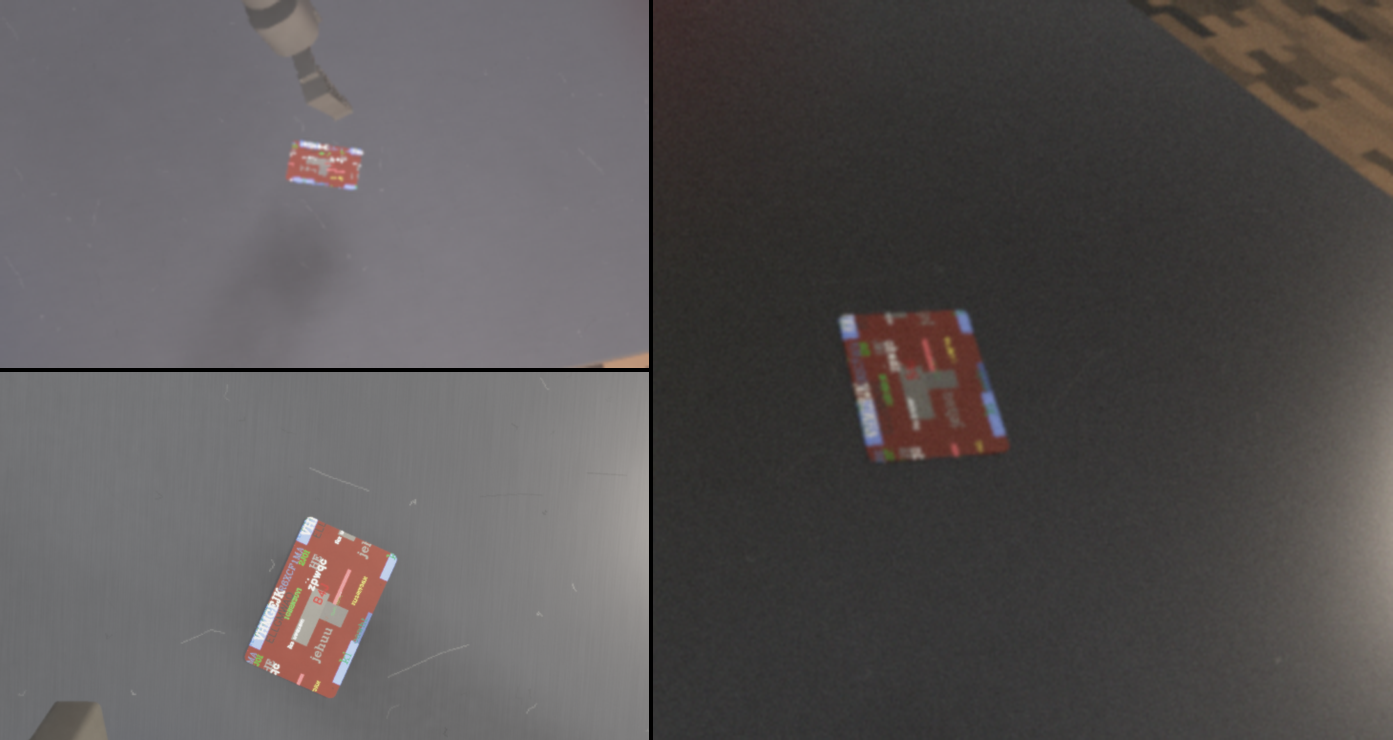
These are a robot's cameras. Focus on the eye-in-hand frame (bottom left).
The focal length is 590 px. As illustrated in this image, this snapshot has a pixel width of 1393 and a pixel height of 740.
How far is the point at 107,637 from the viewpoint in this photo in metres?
0.319

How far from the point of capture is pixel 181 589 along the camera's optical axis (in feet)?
1.048

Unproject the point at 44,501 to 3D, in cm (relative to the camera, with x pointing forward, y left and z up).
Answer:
(31.6, 15.1, 2.9)

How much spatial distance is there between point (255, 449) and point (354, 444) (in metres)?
0.053

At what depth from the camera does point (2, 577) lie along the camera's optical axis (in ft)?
1.037

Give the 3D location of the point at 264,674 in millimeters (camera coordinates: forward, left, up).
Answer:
(322, 33, -65)

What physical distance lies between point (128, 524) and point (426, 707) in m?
0.191

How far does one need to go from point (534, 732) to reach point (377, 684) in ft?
0.299

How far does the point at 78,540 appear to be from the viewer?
1.040ft

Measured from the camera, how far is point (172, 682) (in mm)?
321

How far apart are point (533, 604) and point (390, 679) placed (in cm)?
8.9

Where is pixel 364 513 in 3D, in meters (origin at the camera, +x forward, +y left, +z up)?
(0.321, -0.021, 0.023)

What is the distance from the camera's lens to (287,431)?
1.046ft

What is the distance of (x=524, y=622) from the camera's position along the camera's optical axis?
326mm

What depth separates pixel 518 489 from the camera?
324 millimetres

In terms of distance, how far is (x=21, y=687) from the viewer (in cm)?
31.8

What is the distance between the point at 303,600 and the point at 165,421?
12.2 centimetres

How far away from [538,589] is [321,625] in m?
0.119
